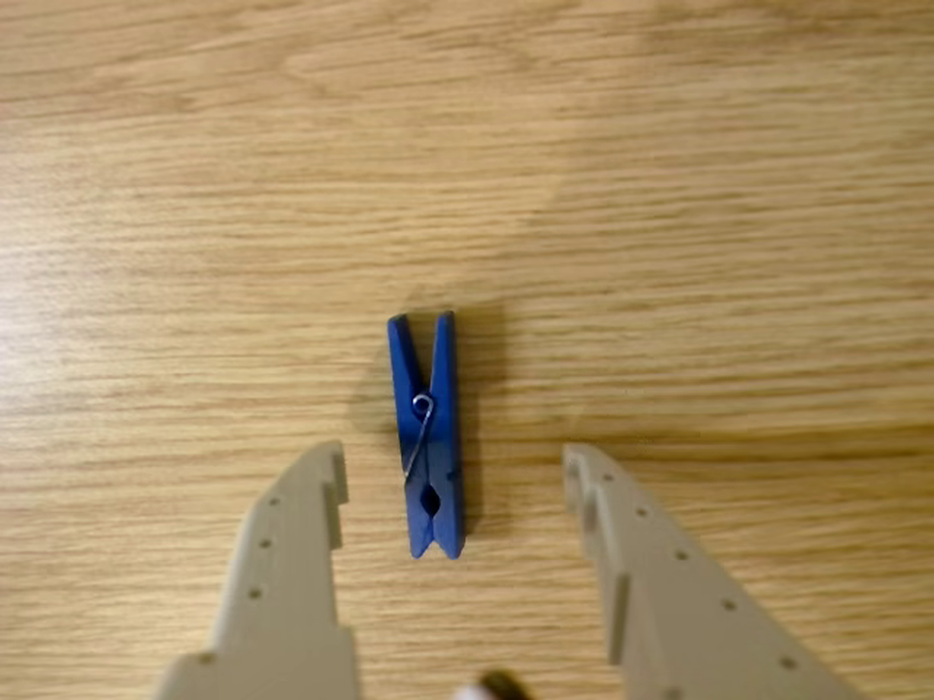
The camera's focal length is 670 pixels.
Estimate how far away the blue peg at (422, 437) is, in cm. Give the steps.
Physical span ≈ 1.3 cm
Opposite edges: (398, 439), (461, 435)
Apparent span = sqrt((461 - 398)^2 + (439 - 435)^2) = 63 px
Depth = focal length * physical span / apparent span = 670 * 1.3 / 63 = 13.8 cm
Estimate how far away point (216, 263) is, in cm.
14.7
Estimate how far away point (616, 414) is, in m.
0.133
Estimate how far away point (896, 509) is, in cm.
12.1
